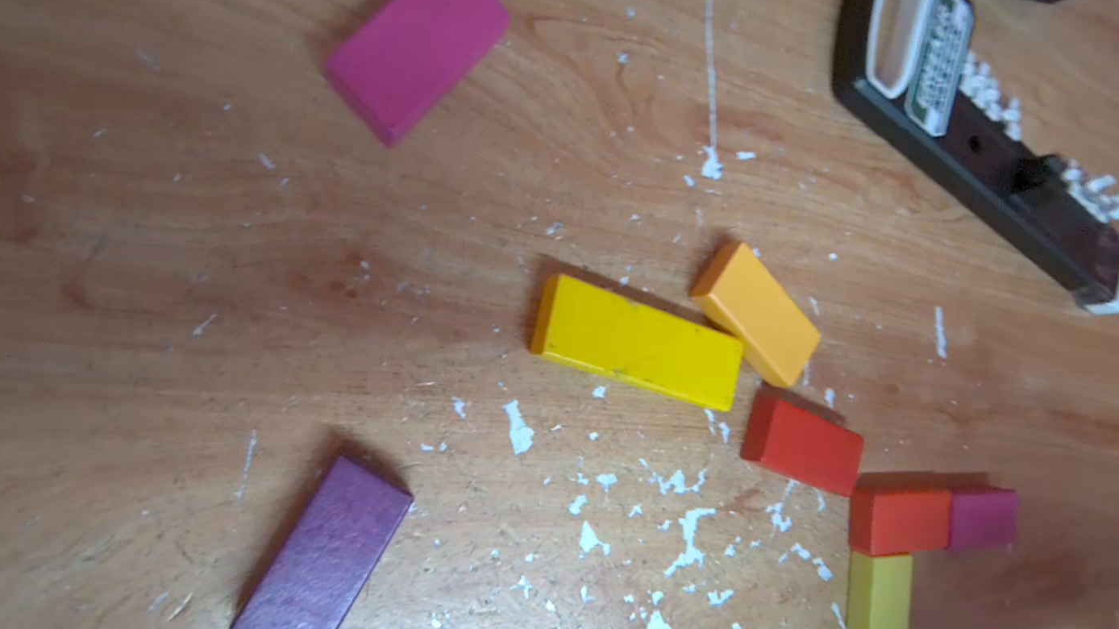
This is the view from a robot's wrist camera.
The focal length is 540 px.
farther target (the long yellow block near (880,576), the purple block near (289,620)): The long yellow block
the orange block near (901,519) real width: 31 mm
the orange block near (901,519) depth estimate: 274 mm
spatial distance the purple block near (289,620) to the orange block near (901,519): 281 mm
